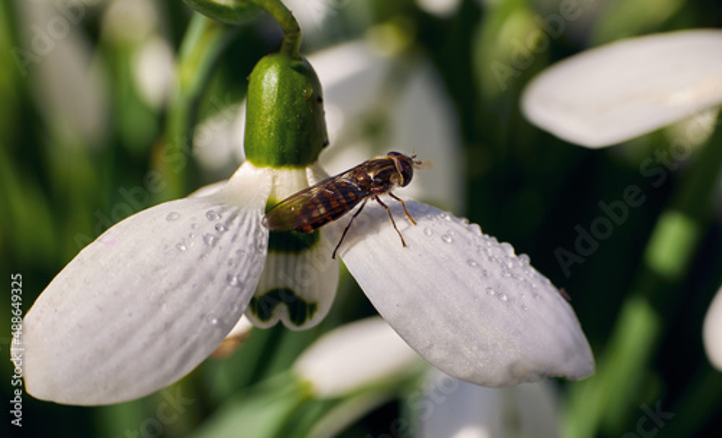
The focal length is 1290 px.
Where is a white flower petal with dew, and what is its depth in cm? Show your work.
Position in the image: (462, 298)
Opposite edges: (335, 223), (589, 373)
Apparent span = sqrt((589 - 335)**2 + (373 - 223)**2) = 295 px
Actual span ~ 1.6 cm
Distance from the camera = focal length * actual span / apparent span = 1290 * 1.6 / 295 = 7.0 cm
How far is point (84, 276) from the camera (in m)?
0.07
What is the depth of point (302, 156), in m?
0.08
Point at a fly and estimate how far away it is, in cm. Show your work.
Position in the image: (345, 195)
Opposite edges: (264, 226), (431, 162)
Apparent span = sqrt((431 - 264)**2 + (226 - 162)**2) = 179 px
Actual span ~ 1.0 cm
Distance from the camera = focal length * actual span / apparent span = 1290 * 1.0 / 179 = 7.2 cm
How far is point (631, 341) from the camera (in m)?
0.10
